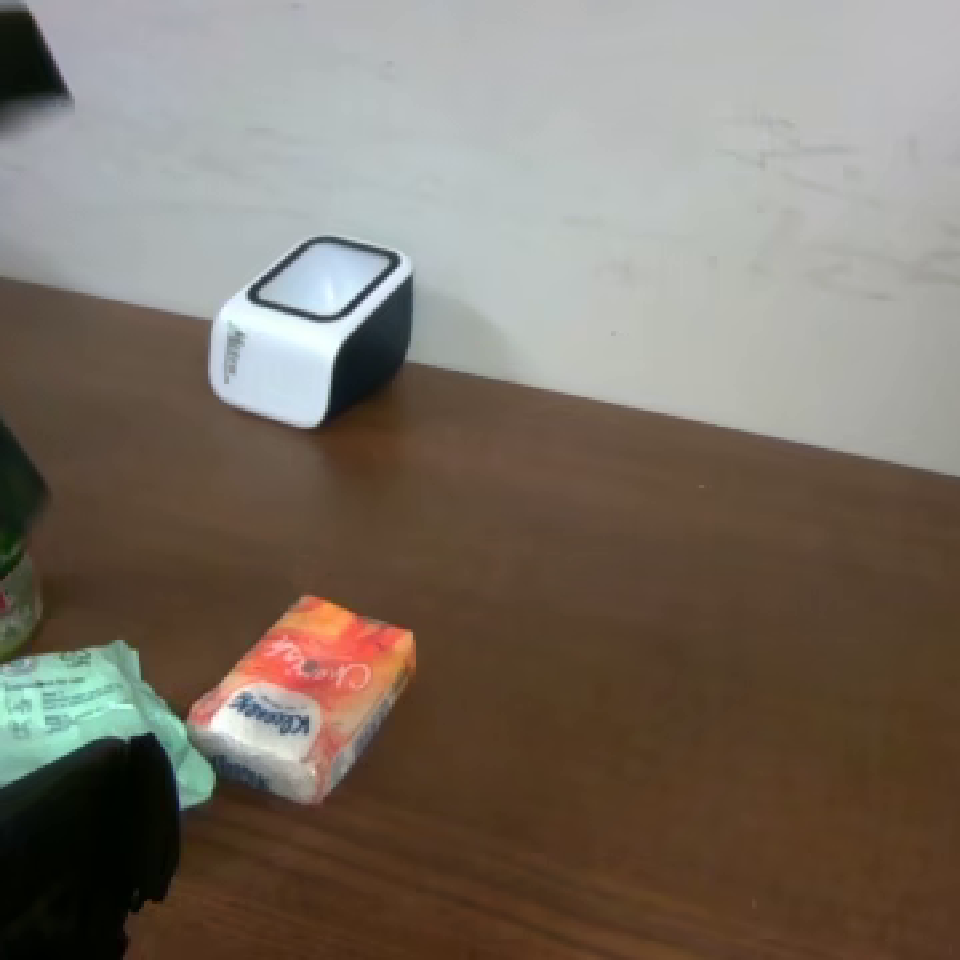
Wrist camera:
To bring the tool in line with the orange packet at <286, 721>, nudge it left.
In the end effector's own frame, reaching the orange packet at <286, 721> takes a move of 10.1 cm left, 12.8 cm down and 16.2 cm forward.
